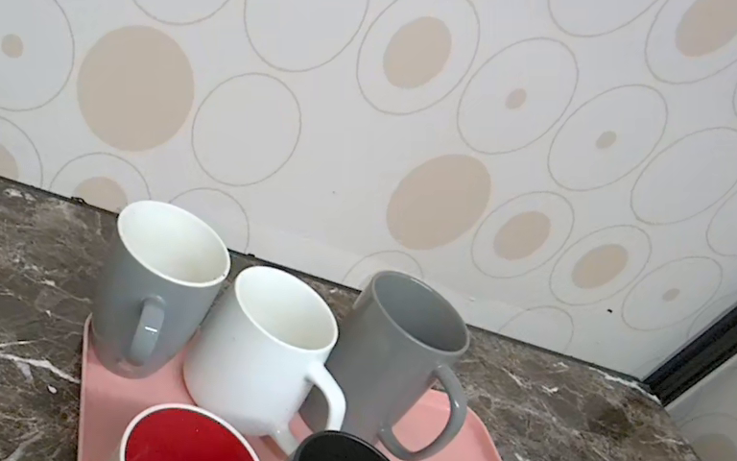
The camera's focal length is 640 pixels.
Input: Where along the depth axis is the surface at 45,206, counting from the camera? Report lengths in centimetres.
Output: 53.4 cm.
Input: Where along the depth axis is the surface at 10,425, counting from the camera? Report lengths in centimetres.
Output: 35.1 cm.
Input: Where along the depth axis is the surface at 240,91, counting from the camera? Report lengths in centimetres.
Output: 61.3 cm.
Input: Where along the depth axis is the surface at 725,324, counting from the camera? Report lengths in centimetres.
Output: 95.3 cm.
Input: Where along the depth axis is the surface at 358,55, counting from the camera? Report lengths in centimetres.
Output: 63.4 cm.
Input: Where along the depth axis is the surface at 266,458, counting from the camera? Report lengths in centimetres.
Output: 45.7 cm.
